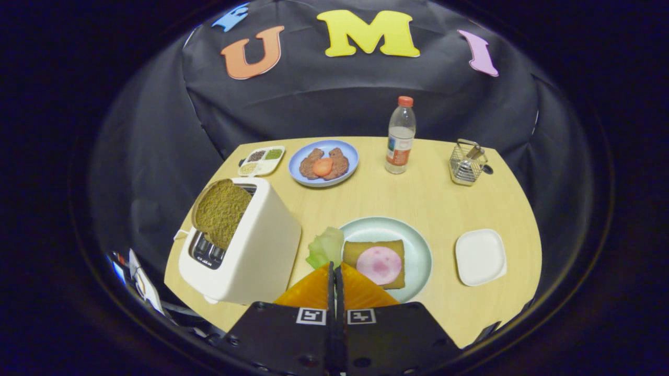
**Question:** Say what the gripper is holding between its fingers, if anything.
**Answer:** nothing visible

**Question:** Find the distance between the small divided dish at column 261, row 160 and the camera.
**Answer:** Approximately 0.511 meters.

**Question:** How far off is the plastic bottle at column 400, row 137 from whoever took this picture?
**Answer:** Approximately 0.338 meters.

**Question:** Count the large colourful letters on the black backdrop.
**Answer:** There are four large letters on the backdrop.

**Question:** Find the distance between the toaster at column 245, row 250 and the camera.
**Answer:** Approximately 0.150 meters.

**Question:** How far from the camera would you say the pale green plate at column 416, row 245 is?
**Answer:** Approximately 0.271 meters.

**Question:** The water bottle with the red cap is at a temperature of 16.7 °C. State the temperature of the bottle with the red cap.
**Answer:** 16.7 °C

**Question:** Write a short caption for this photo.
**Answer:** Sandwich making beside a toaster

